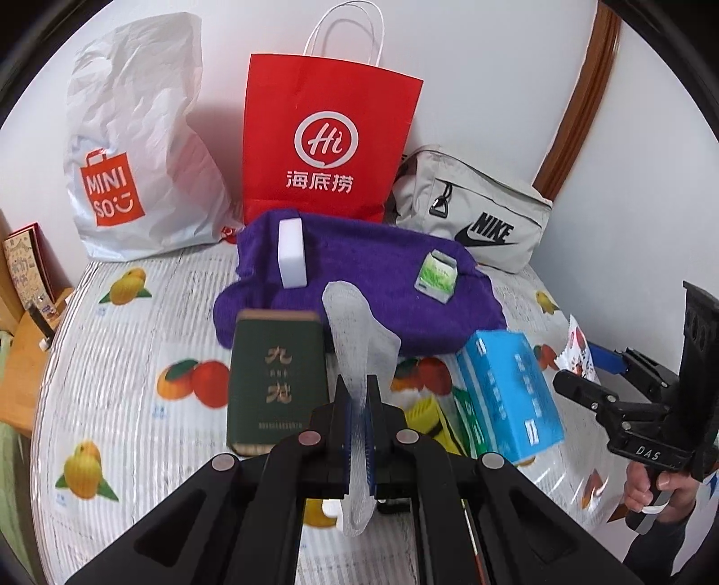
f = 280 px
The picture puts the blue pack at <508, 391> at a depth of 24.9cm.
Subtracting the depth of the spot at <202, 389> from that of the purple towel at <359, 269> gives 15.8cm.
In this image, the depth of the dark green box at <277, 377> is roughly 20.0cm.
Between the small green tissue pack at <438, 277> and the white sponge block at <291, 252>, the lens is nearest to the white sponge block.
Comparing the fruit-print tablecloth at <134, 382> and the spot at <346, 106>, the more distant object is the spot at <346, 106>.
Subtracting the depth of the spot at <550, 453> from that of the spot at <526, 281> gives 25.7cm.
Of the two, the spot at <287, 443> and the spot at <258, 423>, the farther is the spot at <258, 423>.
